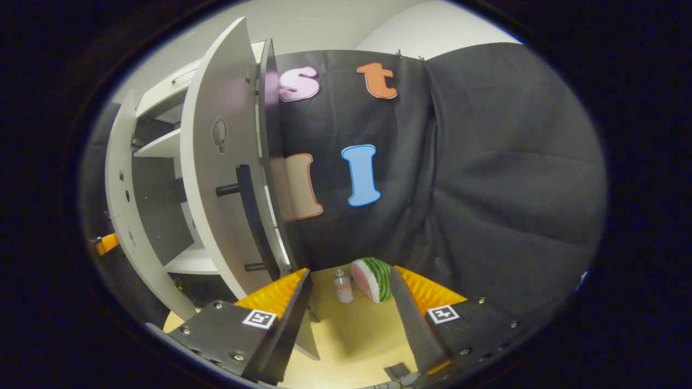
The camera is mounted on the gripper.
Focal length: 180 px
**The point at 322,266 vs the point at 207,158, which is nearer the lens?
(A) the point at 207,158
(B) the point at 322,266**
A

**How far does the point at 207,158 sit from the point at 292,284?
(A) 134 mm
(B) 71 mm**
A

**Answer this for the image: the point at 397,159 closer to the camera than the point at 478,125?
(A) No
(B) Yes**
A

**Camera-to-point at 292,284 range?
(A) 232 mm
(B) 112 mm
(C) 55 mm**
B

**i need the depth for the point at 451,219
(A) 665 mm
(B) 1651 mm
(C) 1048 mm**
A

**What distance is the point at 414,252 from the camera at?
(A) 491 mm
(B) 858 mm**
B

